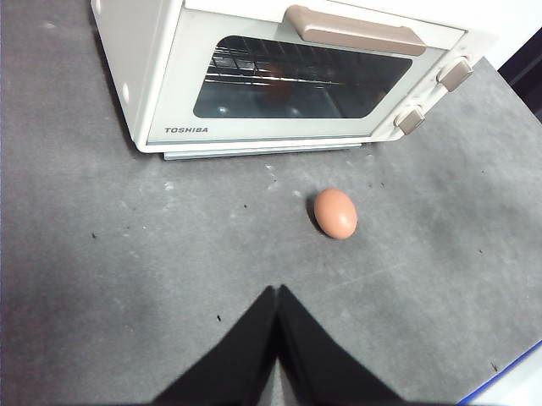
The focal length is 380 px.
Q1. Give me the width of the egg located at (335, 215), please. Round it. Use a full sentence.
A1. The span of the egg located at (335, 215) from edge to edge is 0.05 meters.

